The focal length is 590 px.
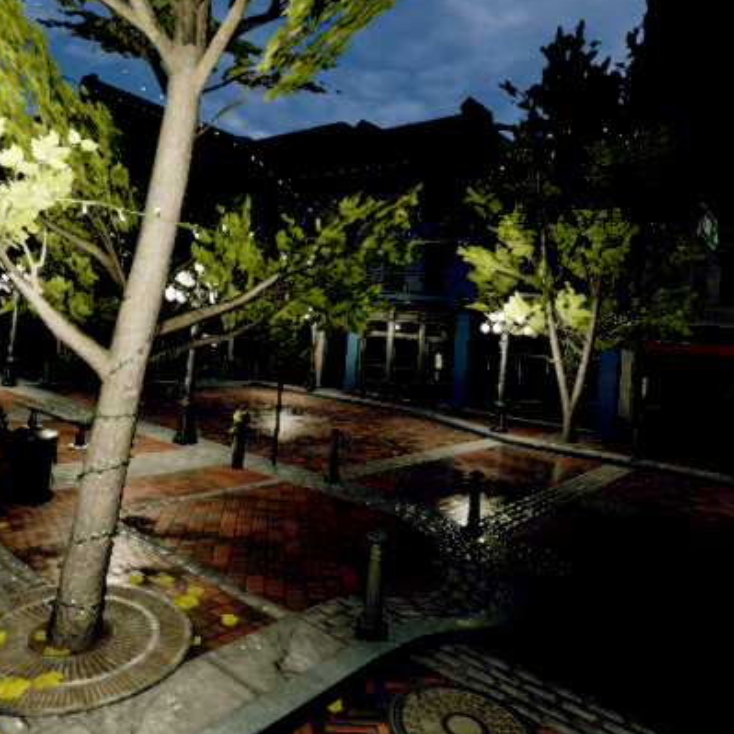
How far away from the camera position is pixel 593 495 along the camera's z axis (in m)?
11.8

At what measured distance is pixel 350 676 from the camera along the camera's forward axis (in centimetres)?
460

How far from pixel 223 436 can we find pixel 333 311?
9.05 m

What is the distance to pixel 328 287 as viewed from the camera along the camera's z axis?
509 cm

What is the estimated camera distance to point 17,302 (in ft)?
54.5

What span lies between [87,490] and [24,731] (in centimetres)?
144

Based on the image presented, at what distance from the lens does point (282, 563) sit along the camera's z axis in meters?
6.49

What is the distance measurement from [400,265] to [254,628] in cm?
2031

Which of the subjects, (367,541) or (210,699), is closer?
(210,699)

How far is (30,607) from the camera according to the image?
4.85 meters

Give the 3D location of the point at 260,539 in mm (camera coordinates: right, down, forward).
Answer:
(-1290, 2011, 7072)

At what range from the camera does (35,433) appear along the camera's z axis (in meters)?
7.12

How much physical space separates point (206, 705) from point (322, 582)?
225 centimetres

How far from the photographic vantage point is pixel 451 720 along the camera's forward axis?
449 cm

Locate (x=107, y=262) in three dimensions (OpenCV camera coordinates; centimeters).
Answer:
(-204, -82, 436)

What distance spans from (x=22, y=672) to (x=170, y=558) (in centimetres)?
220

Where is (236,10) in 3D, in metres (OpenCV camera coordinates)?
(-0.82, -2.25, 3.44)

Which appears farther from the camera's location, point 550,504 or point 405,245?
point 550,504

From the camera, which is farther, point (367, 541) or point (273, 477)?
point (273, 477)

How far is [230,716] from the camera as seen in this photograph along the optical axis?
3.93 meters

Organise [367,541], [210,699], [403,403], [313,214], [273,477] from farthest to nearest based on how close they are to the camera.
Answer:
[313,214] → [403,403] → [273,477] → [367,541] → [210,699]

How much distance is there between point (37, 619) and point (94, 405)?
1230cm

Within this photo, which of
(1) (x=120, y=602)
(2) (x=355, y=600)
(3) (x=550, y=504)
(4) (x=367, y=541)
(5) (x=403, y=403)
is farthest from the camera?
(5) (x=403, y=403)
